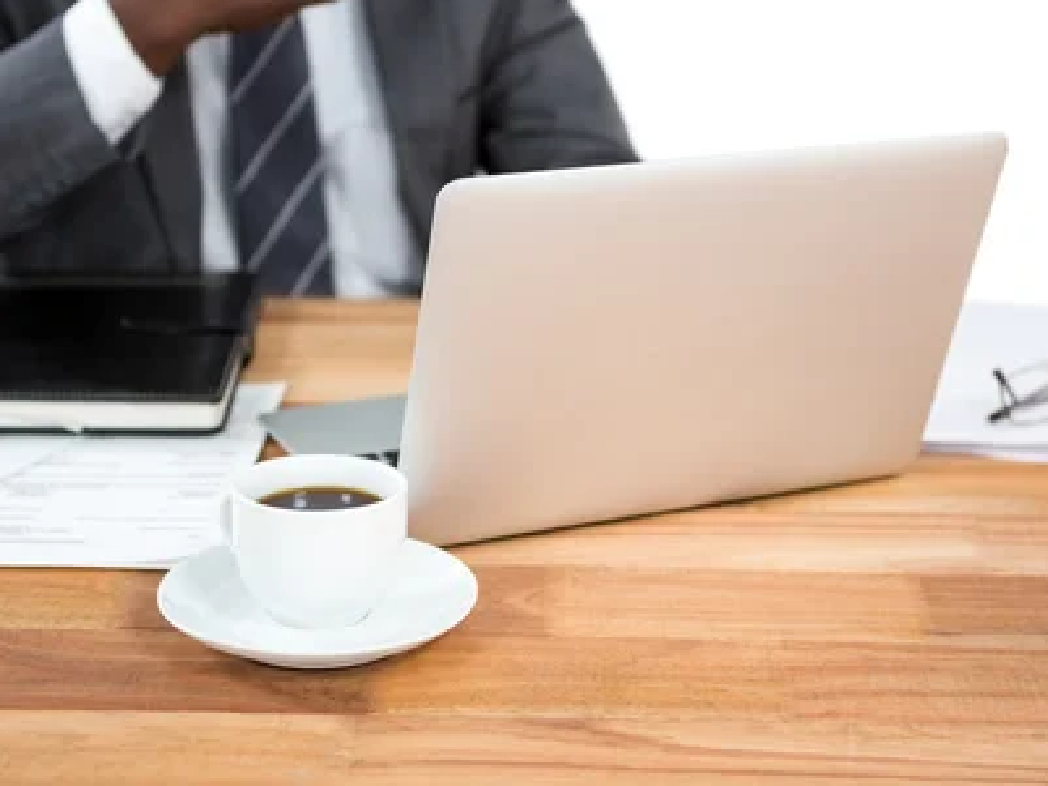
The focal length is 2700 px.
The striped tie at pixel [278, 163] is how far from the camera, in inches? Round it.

81

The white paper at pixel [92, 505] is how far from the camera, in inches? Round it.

57

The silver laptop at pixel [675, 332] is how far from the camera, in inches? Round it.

55

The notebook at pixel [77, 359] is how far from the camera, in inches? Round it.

64

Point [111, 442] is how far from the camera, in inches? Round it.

61

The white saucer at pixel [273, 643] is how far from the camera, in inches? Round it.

50

